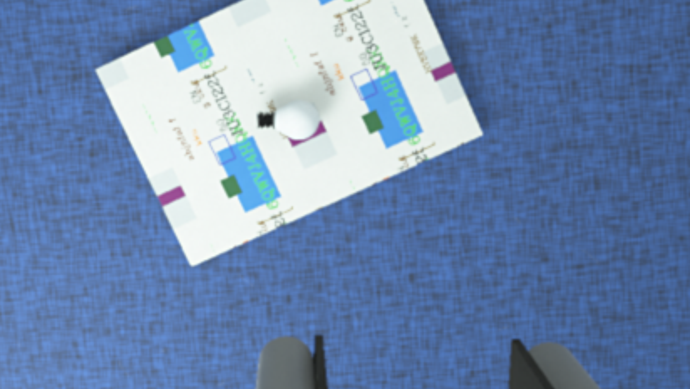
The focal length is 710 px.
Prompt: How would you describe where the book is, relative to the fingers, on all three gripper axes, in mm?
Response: 41 to the left, 46 up, 322 forward

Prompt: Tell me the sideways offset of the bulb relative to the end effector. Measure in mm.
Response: 27 to the left

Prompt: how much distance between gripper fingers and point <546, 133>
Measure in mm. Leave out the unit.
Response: 359

